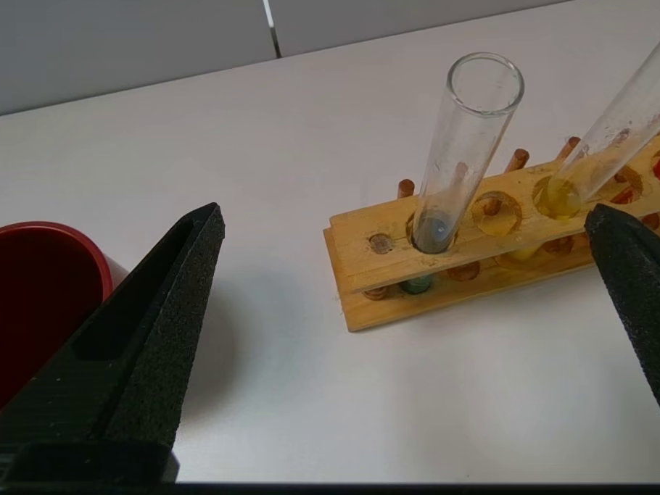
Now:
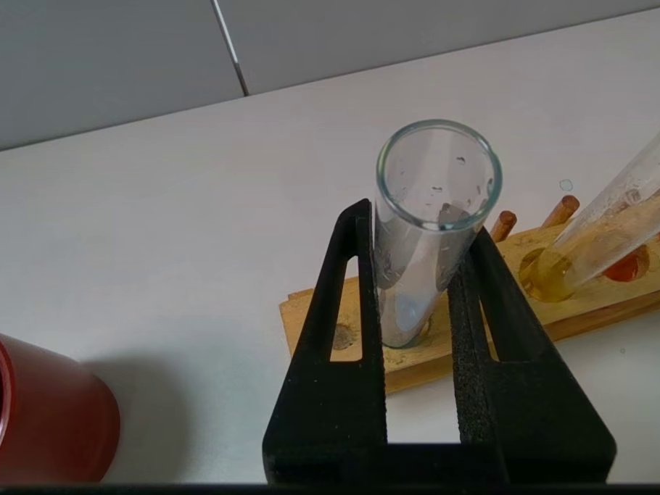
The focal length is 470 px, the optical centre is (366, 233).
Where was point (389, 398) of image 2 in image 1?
[413, 319]
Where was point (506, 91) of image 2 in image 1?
[518, 57]
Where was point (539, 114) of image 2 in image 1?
[548, 77]
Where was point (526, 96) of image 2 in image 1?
[537, 62]
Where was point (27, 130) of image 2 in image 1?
[82, 85]
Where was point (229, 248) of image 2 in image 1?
[268, 191]
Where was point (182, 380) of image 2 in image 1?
[230, 303]
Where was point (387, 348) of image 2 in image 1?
[422, 253]
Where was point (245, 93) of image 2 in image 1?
[278, 55]
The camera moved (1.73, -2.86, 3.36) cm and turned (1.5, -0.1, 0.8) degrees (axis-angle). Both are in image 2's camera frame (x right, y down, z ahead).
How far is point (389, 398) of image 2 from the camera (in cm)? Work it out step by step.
Match in image 1: (413, 319)
Lens distortion: small
Without the rotation = (413, 319) rotated by (-1.5, 0.1, -0.8) degrees = (415, 331)
Disparity in y = 331 - 398 = -67 px
Pixels from centre = 331 - 233 = 98 px
Depth = (focal length × move down - pixels from centre × move ahead) / disparity = (470 × (-2.86) - 98 × 3.36) / (-67) = (-1344.2 - 329.28) / (-67) = -1673.48 / (-67) = 25.0 cm
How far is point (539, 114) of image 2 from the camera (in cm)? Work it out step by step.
Match in image 1: (548, 77)
Lens distortion: small
Without the rotation = (548, 77) rotated by (-1.5, 0.1, -0.8) degrees = (545, 88)
Disparity in y = 88 - 114 = -26 px
Pixels from centre = 88 - 233 = -145 px
Depth = (focal length × move down - pixels from centre × move ahead) / disparity = (470 × (-2.86) - (-145) × 3.36) / (-26) = (-1344.2 - (-487.2)) / (-26) = -857 / (-26) = 33.0 cm
